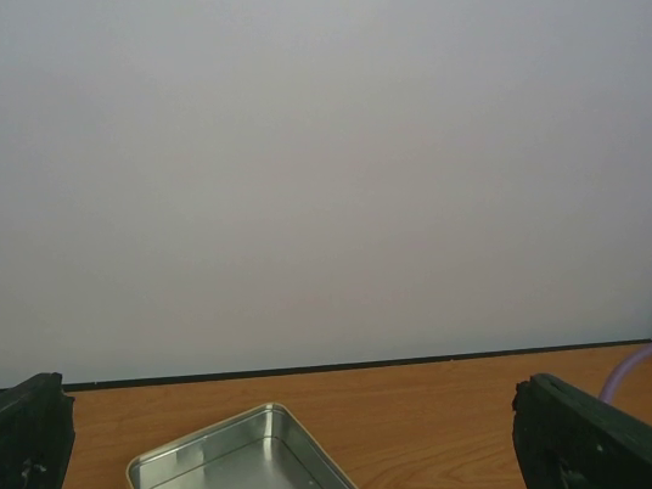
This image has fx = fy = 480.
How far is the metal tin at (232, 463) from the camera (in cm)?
48.0
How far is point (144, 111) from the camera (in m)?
0.539
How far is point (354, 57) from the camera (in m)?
0.559
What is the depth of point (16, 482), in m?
0.082
